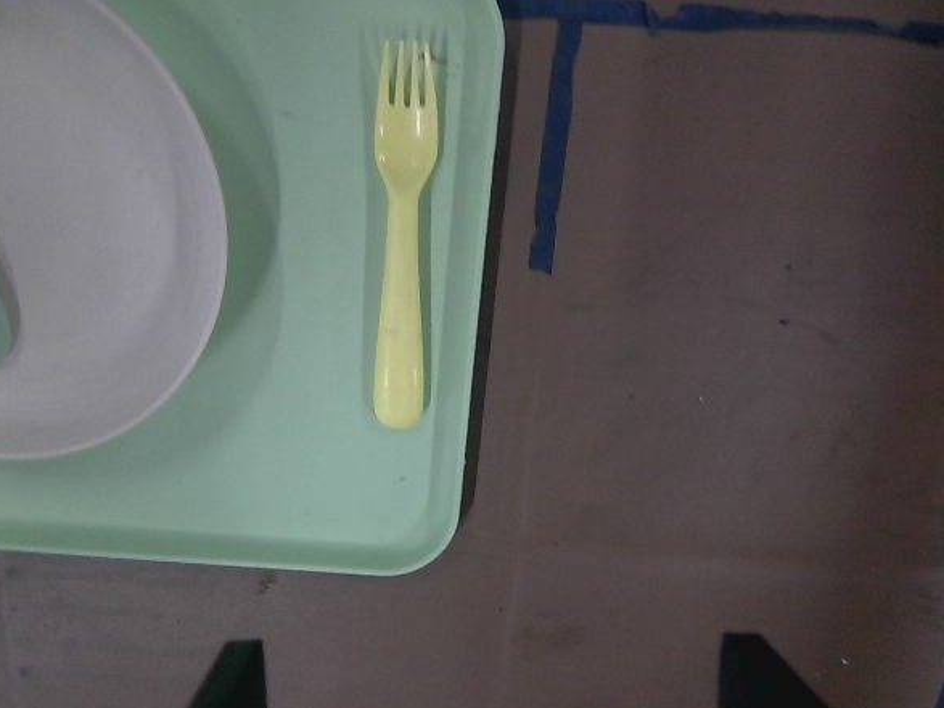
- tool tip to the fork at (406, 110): 21.5 centimetres
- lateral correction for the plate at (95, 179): Left
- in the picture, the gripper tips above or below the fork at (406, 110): Below
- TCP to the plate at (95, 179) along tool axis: 15.7 centimetres
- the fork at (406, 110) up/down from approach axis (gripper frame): 15.4 centimetres up
